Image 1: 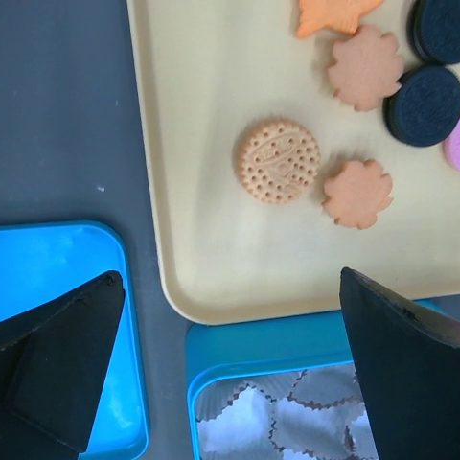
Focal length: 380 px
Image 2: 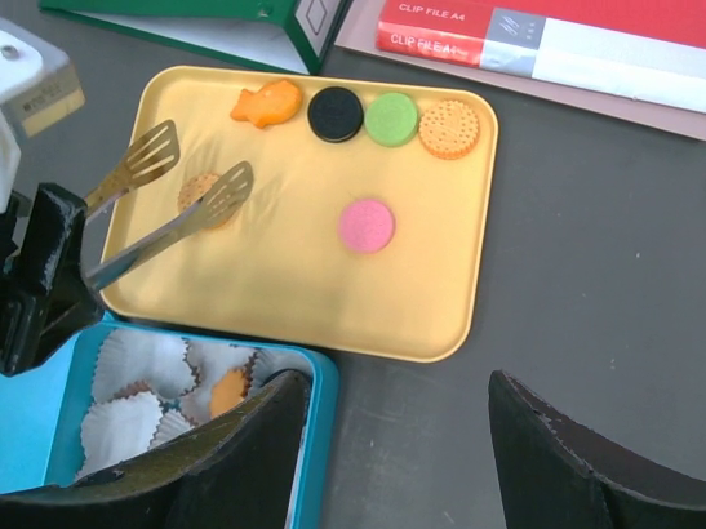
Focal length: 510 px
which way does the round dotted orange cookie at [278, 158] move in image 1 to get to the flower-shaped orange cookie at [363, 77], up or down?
Up.

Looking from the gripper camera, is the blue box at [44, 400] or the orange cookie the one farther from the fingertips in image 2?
The blue box.

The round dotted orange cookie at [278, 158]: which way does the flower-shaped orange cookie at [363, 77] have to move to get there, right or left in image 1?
Left.

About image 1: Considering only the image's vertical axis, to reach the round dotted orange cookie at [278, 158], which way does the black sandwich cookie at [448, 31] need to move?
Down.

